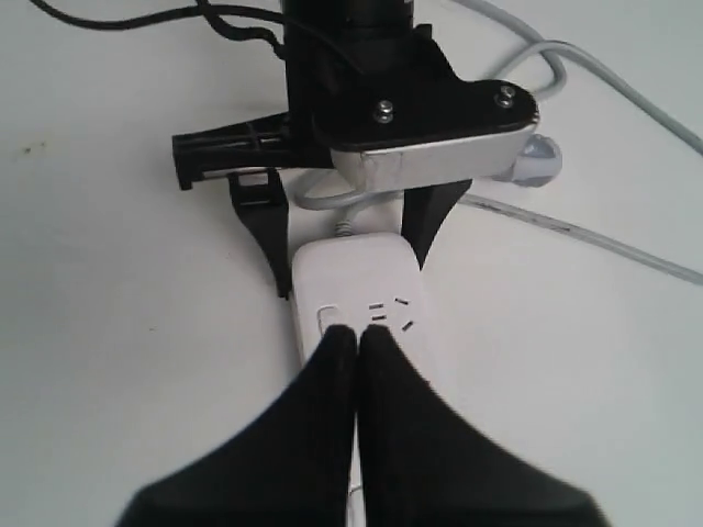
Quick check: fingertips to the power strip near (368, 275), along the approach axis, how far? around 175 mm
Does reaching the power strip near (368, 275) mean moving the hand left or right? right
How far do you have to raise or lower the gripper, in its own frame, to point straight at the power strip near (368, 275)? down by 50 mm
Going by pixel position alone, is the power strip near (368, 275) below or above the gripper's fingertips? above
